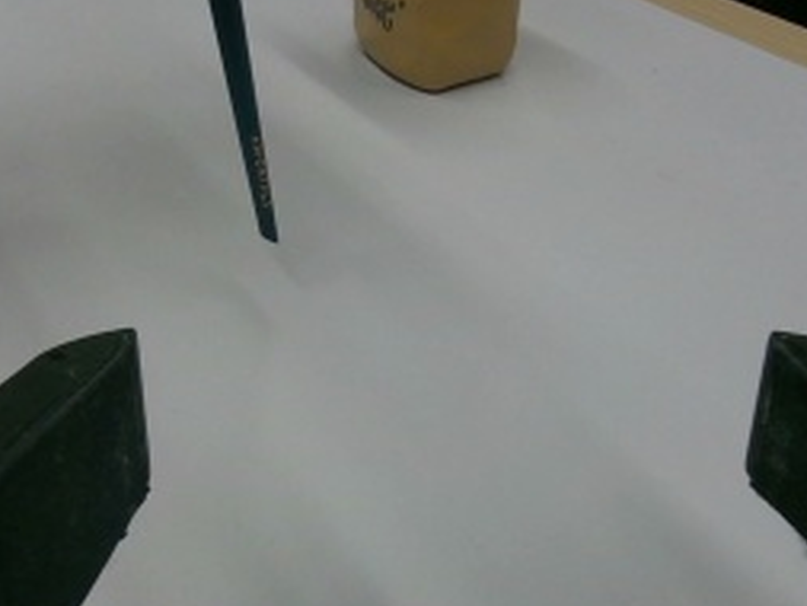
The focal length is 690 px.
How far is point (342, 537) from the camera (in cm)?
16.8
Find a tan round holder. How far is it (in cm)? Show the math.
Location: (438, 11)
Opposite edges: (355, 14), (518, 14)
Apparent size = 518 - 355 = 163 px
Physical size ≈ 7.5 cm
Distance from the camera = focal length · physical size / apparent size = 690 · 7.5 / 163 = 31.7 cm
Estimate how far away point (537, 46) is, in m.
0.360
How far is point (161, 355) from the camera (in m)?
0.208
